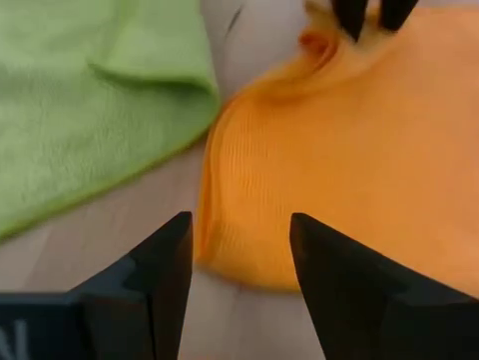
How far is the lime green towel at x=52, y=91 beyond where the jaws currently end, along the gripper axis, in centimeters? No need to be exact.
About 7 cm, forward only.
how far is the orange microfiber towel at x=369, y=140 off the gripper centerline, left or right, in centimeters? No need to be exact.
Around 8 cm to the right.
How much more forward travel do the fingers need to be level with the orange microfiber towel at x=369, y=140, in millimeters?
75 mm forward.
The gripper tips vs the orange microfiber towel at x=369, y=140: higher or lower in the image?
The gripper tips are lower in the image.
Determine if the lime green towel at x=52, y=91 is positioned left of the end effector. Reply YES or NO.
YES
